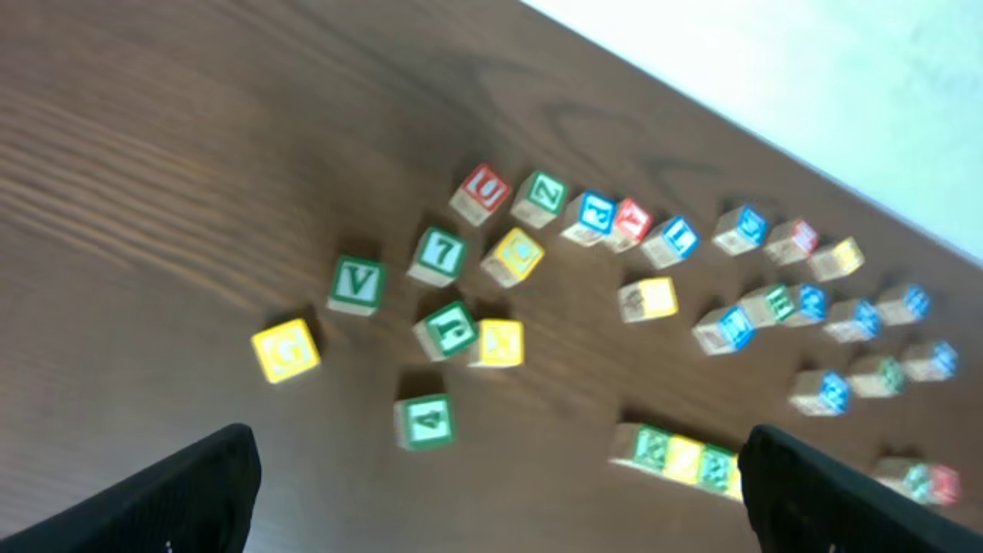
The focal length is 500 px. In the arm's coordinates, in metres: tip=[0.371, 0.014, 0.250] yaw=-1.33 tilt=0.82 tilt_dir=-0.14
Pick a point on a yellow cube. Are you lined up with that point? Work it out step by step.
Yellow cube: at (284, 347)
Spot straight below the gripper: (346, 431)
Gap right in the picture ~ -0.043 m
Gap up in the picture ~ 0.048 m
Picture right, in the arm's axes = (cos(yaw), sin(yaw)) = (cos(-1.33), sin(-1.33)) = (0.238, -0.971)
Picture up, in the arm's axes = (-sin(yaw), cos(yaw)) = (0.971, 0.238)
Move = gap right * picture right + gap up * picture up = -0.043 * (0.238, -0.971) + 0.048 * (0.971, 0.238) = (0.036, 0.053) m
New position = tip + move = (0.371, 0.014) + (0.036, 0.053) = (0.407, 0.067) m
Length of the move = sqrt(0.036**2 + 0.053**2) = 0.064 m
Lined up (within 0.02 m)? 0.064 >= 0.02, so no
